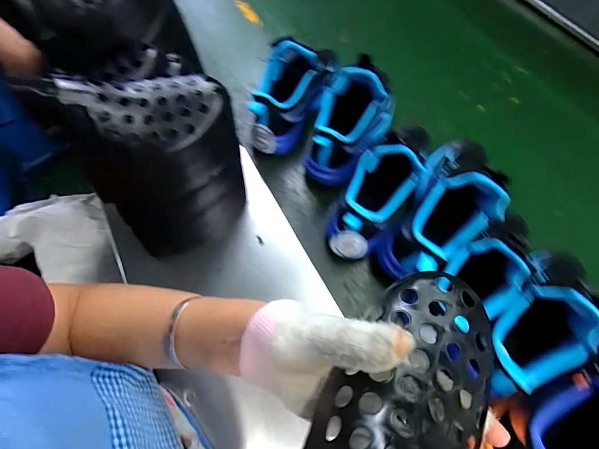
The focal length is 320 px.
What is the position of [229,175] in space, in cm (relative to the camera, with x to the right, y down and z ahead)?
(-8.7, -6.1, 39.6)

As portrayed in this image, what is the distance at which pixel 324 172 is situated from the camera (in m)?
0.505

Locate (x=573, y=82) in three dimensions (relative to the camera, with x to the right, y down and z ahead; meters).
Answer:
(0.567, -0.296, 0.668)

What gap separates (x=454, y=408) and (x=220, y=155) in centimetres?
30.9

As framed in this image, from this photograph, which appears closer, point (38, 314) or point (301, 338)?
point (301, 338)

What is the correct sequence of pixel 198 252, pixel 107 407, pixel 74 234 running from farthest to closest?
pixel 74 234, pixel 198 252, pixel 107 407

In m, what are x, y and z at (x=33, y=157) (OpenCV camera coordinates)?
(-1.027, -0.259, 1.221)

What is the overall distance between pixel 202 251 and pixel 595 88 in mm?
834

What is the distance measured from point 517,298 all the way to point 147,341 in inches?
14.99

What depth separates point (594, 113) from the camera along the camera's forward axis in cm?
64.9

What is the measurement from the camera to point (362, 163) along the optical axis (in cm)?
42.3

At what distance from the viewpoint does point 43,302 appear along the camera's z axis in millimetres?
255

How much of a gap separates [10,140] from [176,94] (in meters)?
1.283

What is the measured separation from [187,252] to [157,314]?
194mm

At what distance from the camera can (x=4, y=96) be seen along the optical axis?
3.420 ft

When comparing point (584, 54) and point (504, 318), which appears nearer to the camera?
point (504, 318)

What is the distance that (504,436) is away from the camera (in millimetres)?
183

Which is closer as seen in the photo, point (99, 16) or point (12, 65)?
point (99, 16)

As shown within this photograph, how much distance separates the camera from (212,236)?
17.90 inches

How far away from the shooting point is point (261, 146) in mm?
525

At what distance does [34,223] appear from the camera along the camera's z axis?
581mm

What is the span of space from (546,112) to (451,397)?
28.24 inches

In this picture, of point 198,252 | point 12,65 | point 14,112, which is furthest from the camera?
point 14,112
